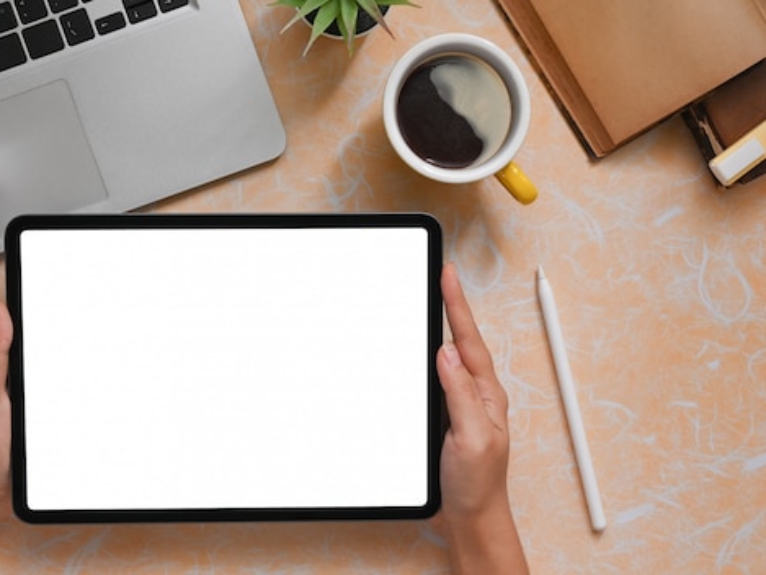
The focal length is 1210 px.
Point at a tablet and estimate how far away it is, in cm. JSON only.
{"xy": [226, 368], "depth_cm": 69.9}
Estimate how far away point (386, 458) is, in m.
0.700
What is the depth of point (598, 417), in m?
0.759
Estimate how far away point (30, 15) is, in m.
0.708
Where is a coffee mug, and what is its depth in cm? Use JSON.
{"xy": [459, 111], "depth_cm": 70.5}
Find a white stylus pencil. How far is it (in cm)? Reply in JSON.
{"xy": [569, 401], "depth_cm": 75.0}
